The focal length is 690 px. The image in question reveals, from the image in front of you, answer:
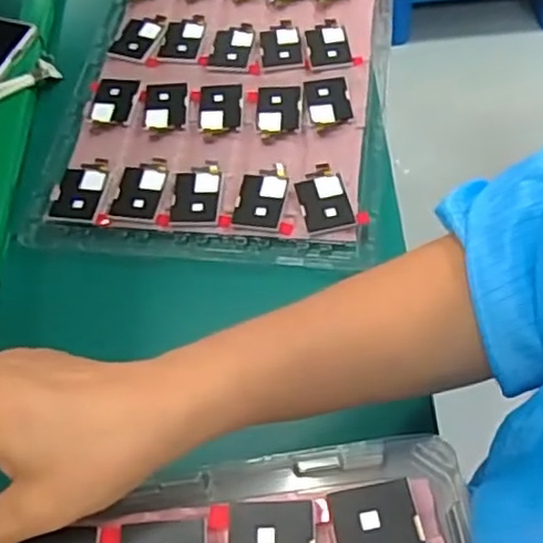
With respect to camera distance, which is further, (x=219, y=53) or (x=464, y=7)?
(x=464, y=7)

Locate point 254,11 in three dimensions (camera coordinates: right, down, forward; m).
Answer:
(-0.015, -0.226, 0.602)

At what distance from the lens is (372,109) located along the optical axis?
54.7cm

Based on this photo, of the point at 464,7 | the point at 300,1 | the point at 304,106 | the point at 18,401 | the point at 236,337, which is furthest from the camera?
the point at 464,7

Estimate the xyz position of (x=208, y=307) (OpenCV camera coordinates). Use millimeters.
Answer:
(-42, 24, 467)

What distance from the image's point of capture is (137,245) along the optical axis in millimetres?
487

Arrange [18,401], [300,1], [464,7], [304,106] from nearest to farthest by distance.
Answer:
[18,401] < [304,106] < [300,1] < [464,7]

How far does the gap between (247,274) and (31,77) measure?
256mm

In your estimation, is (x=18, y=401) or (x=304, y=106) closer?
(x=18, y=401)

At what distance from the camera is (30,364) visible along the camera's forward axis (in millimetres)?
276

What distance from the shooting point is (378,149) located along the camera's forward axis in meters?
0.529

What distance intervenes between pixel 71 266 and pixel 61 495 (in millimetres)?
246

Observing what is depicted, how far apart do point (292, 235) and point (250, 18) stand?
0.748 ft

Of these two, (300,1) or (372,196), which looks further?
(300,1)

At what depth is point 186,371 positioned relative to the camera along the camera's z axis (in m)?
0.284

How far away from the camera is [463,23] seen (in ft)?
5.350

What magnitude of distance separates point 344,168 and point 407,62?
1.198m

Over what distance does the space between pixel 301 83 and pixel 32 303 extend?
268 mm

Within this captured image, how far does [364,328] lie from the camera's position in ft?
1.022

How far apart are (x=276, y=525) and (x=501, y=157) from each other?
1372 millimetres

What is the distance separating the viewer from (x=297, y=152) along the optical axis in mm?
517

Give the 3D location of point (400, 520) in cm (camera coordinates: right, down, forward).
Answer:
(5.2, 10.1, 27.6)

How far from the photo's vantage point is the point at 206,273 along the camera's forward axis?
0.473 meters
